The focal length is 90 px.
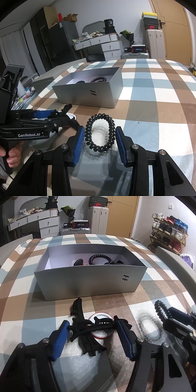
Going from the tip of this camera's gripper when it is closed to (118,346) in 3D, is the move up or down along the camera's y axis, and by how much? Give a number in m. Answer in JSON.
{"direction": "down", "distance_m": 0.031}

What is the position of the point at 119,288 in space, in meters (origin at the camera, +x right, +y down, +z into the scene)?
(0.040, -0.010, 0.170)

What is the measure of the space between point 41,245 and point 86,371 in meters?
0.48

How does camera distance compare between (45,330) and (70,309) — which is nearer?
(45,330)

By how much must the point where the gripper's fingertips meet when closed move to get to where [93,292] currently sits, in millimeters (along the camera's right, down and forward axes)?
(-1, -45, 31)

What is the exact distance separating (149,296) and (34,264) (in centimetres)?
32.3

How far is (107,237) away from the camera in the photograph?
464 millimetres

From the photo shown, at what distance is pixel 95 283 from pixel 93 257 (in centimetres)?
8.3

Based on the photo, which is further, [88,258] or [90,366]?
[88,258]

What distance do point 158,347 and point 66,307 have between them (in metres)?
0.14

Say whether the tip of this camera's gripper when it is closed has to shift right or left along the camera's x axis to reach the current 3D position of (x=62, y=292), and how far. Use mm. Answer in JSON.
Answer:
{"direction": "left", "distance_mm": 50}

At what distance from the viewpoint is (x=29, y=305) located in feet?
0.44

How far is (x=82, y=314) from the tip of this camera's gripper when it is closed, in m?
0.02

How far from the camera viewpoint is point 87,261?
0.21 metres

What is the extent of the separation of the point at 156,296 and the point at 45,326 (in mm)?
237

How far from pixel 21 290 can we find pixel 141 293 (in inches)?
10.60

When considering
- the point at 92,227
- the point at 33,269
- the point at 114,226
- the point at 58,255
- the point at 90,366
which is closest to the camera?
the point at 90,366

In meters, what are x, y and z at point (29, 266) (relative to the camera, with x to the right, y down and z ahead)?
(-0.204, -0.084, 0.213)

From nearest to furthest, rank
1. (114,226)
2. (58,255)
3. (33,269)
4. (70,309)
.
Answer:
(70,309), (58,255), (33,269), (114,226)

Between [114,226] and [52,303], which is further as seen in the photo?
[114,226]

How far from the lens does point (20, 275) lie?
18.6 centimetres

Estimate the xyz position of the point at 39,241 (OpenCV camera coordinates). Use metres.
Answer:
(-0.302, -0.286, 0.361)

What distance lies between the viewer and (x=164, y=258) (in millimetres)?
403

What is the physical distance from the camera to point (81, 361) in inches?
3.73

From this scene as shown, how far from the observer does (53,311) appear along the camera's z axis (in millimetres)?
137

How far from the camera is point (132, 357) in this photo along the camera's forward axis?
2.33 inches

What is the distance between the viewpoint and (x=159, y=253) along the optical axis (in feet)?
1.43
